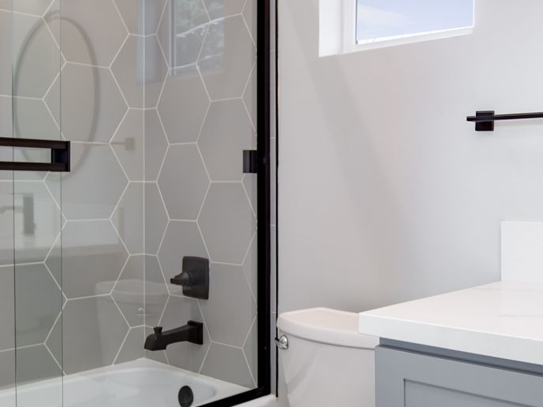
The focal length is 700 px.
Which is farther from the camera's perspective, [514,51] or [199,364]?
[199,364]

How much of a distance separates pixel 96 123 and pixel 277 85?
61cm

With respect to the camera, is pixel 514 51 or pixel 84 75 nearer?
pixel 514 51

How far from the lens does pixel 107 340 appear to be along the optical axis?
212 centimetres

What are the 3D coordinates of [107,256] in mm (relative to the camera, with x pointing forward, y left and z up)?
(2138, 463, -157)

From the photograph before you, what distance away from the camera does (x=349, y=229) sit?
2.14 meters

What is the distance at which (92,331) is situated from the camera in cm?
210

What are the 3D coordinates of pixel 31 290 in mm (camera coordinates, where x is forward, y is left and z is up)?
(2052, 644, -245)

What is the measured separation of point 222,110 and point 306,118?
0.93 ft

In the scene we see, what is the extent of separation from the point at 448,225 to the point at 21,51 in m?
1.25

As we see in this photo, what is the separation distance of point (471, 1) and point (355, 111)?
0.46 metres

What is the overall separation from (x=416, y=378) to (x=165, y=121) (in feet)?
4.32

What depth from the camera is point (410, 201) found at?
6.44ft

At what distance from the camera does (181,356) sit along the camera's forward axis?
226 cm

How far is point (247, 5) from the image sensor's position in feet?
7.83

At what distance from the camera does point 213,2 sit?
92.0 inches

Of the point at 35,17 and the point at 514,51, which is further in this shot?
the point at 35,17

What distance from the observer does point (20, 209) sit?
6.64ft

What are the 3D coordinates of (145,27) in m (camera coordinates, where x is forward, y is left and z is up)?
(2.21, 0.36, 0.53)

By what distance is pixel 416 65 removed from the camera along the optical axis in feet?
6.38

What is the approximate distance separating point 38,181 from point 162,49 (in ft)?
1.84
